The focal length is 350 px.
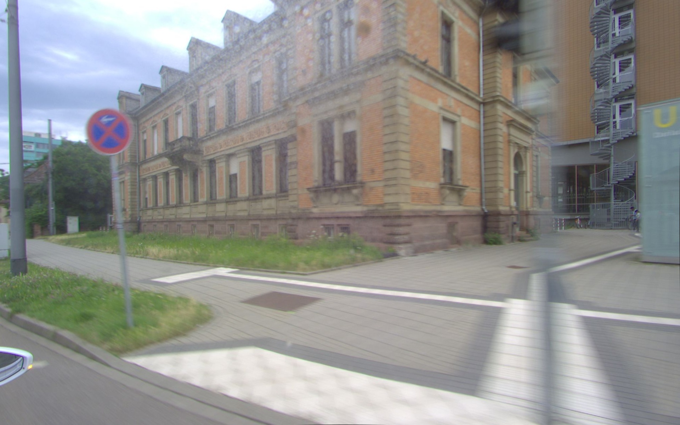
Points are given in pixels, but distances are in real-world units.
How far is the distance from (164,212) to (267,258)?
2247cm

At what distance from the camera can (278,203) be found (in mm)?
17740

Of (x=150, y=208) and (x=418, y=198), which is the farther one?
(x=150, y=208)

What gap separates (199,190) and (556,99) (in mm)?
24180

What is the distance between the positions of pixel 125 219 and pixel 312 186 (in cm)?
2704

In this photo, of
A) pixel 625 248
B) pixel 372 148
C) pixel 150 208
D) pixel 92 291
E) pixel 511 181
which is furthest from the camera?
pixel 150 208

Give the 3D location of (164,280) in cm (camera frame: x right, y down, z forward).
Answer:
(-420, 141, 830)

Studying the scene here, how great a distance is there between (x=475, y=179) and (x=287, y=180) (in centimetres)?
932

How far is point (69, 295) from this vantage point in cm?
644

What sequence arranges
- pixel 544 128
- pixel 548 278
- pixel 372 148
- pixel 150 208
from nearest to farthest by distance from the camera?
pixel 544 128 < pixel 548 278 < pixel 372 148 < pixel 150 208

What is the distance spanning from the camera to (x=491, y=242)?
1565 cm

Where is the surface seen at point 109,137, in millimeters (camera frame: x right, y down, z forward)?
(-3038, -1029, 4578)

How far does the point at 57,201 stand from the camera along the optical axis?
40.7 metres

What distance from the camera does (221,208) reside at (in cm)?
2164

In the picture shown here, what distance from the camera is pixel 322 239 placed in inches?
485

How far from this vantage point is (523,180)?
62.2 feet

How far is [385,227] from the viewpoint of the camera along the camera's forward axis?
12006 millimetres

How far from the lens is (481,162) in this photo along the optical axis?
653 inches

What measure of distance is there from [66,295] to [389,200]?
29.1ft

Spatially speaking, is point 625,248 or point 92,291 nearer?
point 92,291

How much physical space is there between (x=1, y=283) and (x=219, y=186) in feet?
48.7

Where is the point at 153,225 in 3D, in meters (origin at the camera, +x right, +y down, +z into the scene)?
(-16.28, 0.50, 30.28)
